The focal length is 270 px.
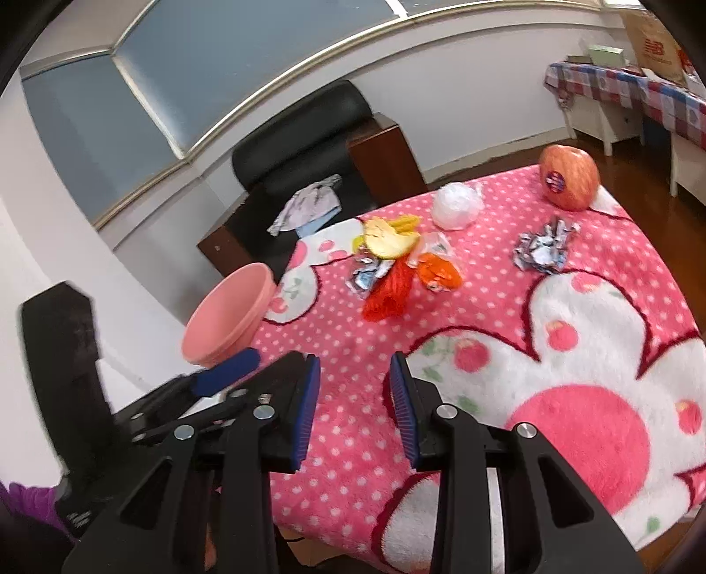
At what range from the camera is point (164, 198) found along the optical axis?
1.19 metres

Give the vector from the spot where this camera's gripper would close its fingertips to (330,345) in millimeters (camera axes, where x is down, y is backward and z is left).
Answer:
(23, -167, 28)

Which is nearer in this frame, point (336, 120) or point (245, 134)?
point (336, 120)

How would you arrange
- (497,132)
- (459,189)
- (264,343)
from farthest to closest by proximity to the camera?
(497,132), (264,343), (459,189)

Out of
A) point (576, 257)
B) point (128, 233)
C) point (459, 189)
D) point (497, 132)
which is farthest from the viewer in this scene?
point (497, 132)

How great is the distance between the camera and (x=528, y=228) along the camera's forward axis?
0.858 feet

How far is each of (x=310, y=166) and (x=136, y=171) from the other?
1.02m

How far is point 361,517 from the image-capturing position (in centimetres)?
14.1

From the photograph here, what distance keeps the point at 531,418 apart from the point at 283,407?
163 millimetres

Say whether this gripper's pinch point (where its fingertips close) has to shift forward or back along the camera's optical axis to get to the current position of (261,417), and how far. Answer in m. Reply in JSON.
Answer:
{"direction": "back", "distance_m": 0.056}

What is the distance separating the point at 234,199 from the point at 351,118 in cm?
97.2

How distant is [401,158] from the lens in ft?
2.54

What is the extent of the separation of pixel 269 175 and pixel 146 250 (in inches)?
30.02

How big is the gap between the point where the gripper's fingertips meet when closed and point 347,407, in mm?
118

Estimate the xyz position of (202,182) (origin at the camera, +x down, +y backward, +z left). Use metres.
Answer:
(-0.728, -1.514, 1.016)

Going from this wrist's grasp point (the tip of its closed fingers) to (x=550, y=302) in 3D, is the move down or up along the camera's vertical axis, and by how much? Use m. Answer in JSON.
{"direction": "up", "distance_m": 0.026}

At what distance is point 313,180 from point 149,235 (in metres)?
0.91

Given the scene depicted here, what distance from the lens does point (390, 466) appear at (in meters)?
0.17

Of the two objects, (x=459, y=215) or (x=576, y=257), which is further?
(x=459, y=215)

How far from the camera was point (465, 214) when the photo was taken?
29.1 cm

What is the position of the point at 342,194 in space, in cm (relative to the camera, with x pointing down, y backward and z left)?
(-38.6, -105.0, 4.8)

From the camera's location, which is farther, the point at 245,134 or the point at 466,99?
the point at 245,134

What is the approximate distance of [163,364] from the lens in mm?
848

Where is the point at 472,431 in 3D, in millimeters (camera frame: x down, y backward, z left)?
(41, -67, -35)

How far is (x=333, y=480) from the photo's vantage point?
177mm

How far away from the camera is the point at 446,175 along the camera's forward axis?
4.920 ft

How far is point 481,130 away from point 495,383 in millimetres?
1651
